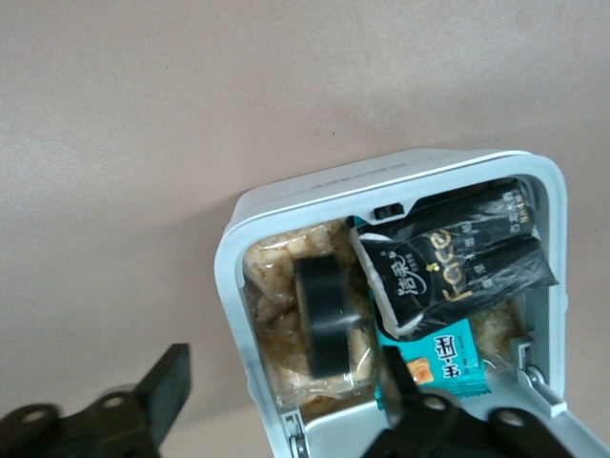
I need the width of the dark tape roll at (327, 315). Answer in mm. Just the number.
23
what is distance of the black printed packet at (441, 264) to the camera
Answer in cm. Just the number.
15.5
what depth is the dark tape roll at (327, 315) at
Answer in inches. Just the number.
6.3
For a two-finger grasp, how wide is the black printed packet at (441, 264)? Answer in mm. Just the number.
49
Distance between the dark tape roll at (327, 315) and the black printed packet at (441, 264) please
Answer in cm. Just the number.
5.3
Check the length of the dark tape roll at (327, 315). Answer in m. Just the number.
0.055
